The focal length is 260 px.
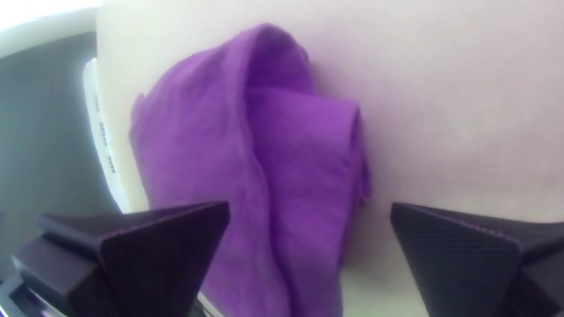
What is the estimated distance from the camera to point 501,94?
77mm

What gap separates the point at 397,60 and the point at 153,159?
0.471 ft

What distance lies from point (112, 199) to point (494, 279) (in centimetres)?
131.3

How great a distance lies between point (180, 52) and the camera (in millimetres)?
220

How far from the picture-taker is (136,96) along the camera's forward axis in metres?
0.34

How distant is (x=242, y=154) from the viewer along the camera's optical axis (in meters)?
0.10

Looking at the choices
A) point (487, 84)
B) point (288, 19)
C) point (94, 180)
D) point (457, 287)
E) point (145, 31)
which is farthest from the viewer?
point (94, 180)

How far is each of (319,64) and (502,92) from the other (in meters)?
0.09

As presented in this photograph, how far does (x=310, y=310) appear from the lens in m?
0.11

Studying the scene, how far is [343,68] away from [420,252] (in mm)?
95

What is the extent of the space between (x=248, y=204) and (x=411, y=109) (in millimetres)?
86

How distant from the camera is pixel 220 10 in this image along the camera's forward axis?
0.17 metres

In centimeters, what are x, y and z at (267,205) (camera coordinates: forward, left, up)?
(10.7, 0.6, -2.0)

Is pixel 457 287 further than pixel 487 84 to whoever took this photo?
No

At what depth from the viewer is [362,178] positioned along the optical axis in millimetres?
134

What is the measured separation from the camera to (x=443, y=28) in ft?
0.28

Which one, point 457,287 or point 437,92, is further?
point 437,92

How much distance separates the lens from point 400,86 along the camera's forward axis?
10.8 centimetres

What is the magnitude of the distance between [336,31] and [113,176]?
3.850 feet

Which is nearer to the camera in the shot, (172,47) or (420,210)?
(420,210)

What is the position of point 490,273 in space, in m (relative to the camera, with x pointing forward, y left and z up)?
(0.042, -0.048, -0.029)

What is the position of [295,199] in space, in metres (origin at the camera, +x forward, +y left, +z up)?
(0.108, -0.006, -0.017)

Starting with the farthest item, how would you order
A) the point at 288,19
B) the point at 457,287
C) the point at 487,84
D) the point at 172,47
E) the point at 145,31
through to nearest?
the point at 145,31, the point at 172,47, the point at 288,19, the point at 487,84, the point at 457,287
